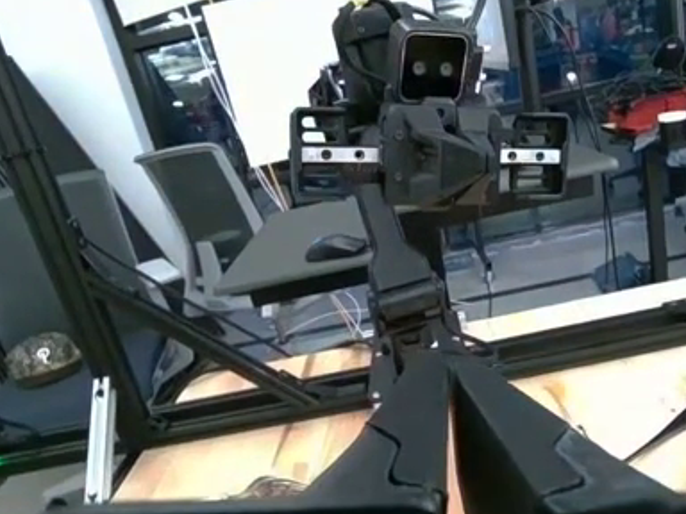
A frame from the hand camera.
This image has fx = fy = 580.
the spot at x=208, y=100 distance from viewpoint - 364 cm
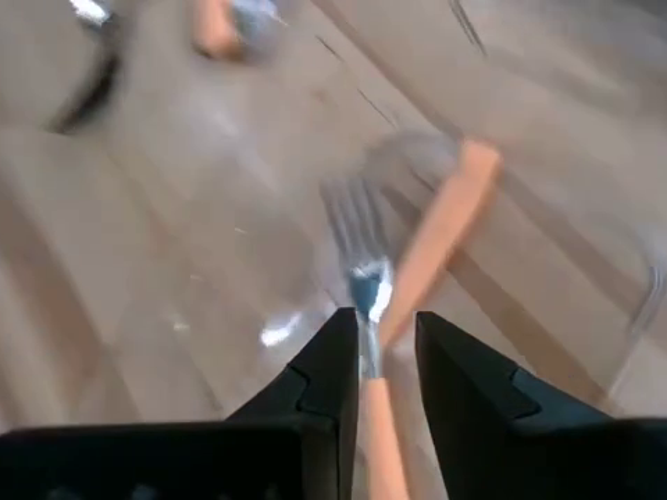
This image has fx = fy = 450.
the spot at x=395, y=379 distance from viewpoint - 21 cm
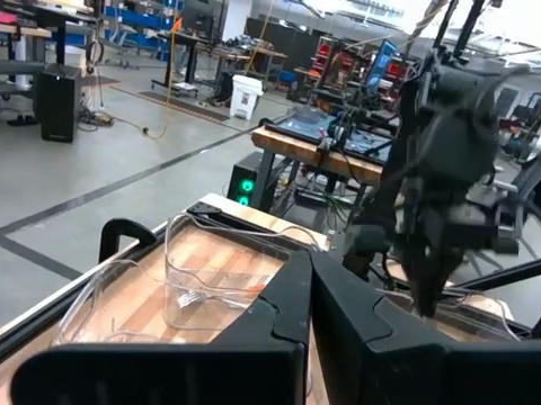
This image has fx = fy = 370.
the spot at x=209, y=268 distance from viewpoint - 67 cm
